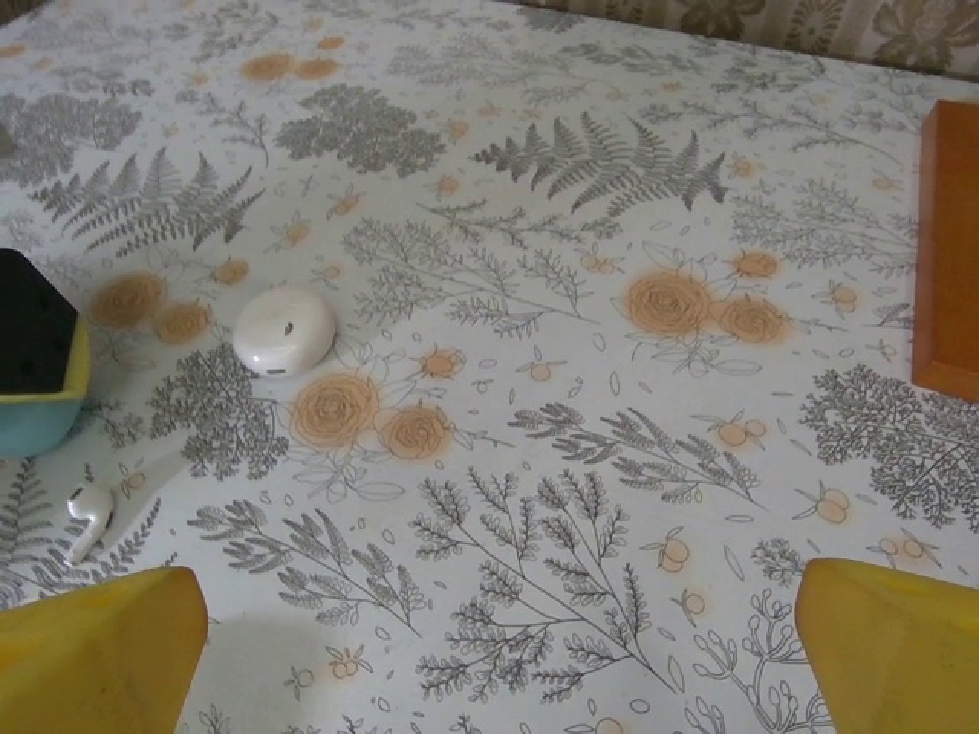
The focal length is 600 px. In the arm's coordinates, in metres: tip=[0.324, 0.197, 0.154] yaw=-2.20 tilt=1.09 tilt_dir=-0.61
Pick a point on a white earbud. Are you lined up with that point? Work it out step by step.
White earbud: pixel (95, 520)
Spot straight below the gripper: (522, 713)
Error right in the picture ≈ -0.175 m
Error up in the picture ≈ 0.073 m
Picture right, in the arm's axes = (cos(yaw), sin(yaw)) = (cos(-2.20), sin(-2.20)) = (-0.589, -0.808)
Picture up, in the arm's axes = (-sin(yaw), cos(yaw)) = (0.808, -0.589)
Move = error right · picture right + error up · picture up = -0.175 · (-0.589, -0.808) + 0.073 · (0.808, -0.589) = (0.162, 0.098) m
Goal = tip + move = (0.324, 0.197) + (0.162, 0.098) = (0.486, 0.295) m
Length of the move = √(0.162² + 0.098²) = 0.189 m
Lined up (within 0.02 m)? 0.189 ≥ 0.02, so no
